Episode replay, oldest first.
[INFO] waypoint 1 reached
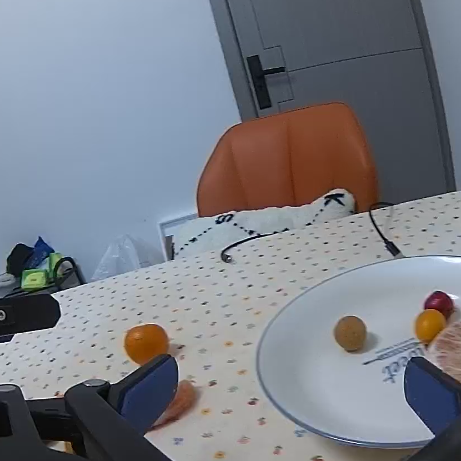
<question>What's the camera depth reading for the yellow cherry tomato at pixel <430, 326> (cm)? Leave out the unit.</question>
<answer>28.3</answer>
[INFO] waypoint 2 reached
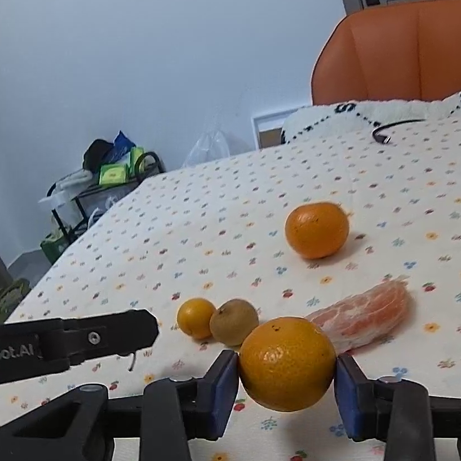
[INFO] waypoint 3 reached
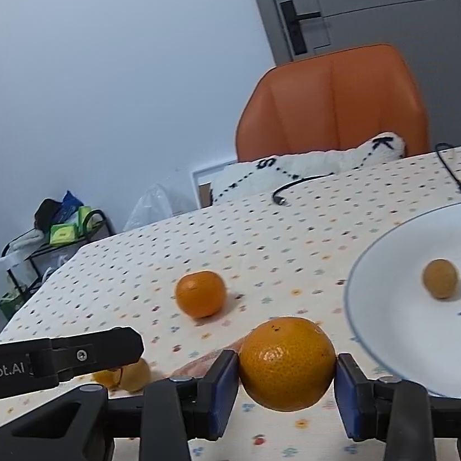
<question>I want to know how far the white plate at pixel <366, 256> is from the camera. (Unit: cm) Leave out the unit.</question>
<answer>28.2</answer>
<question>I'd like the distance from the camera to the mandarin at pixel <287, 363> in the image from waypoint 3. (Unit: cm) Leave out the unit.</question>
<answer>12.3</answer>
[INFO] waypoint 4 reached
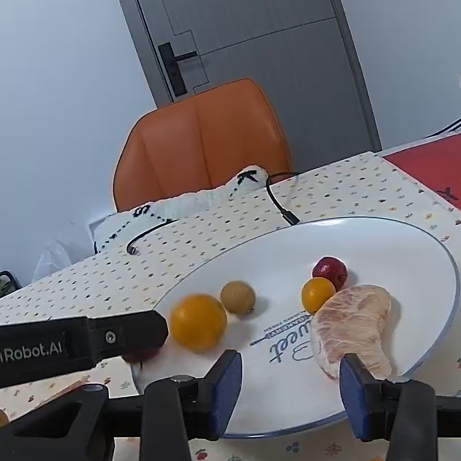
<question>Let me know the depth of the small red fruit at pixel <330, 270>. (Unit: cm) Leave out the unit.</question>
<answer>28.9</answer>
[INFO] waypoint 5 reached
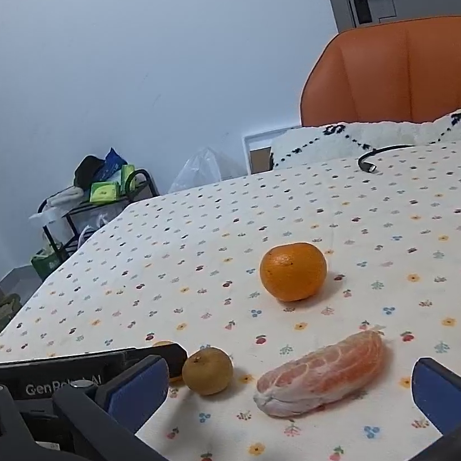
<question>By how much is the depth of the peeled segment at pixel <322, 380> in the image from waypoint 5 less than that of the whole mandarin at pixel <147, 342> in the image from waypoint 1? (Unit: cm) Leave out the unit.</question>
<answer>17.0</answer>
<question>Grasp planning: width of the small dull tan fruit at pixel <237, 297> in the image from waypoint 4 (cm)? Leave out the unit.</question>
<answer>2.7</answer>
